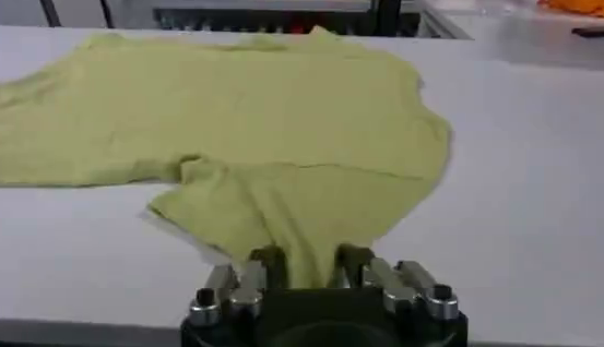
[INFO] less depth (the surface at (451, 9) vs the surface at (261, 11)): The surface at (451, 9)
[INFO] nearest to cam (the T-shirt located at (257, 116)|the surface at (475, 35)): The T-shirt located at (257, 116)
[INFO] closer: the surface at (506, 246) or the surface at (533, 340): The surface at (533, 340)
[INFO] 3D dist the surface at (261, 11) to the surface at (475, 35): 101.4cm
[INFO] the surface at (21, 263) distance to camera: 22.7cm
